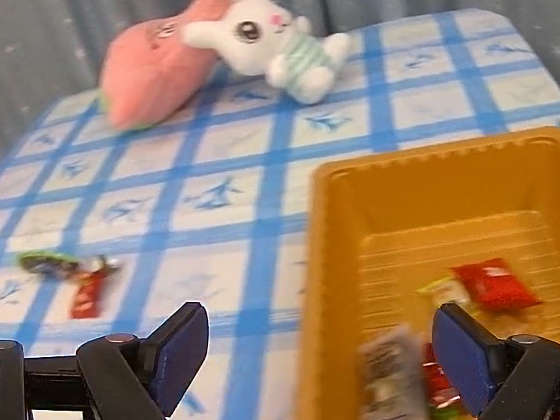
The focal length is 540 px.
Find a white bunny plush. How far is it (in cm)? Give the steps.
Location: (280, 49)
Opposite edges: (217, 18), (337, 75)
Size in the image = √((337 - 217)² + (75 - 18)²) = 133 px
Actual size ≈ 15.8 cm
Distance = focal length × actual size / size in the image = 540 × 15.8 / 133 = 64.2 cm
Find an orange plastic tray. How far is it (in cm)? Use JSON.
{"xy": [465, 167], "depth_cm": 42.2}
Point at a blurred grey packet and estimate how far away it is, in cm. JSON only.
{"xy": [390, 392], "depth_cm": 30.1}
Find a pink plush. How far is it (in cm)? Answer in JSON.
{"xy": [158, 70], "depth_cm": 64.0}
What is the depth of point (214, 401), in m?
0.356
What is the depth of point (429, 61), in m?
0.676
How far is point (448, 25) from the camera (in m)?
0.757
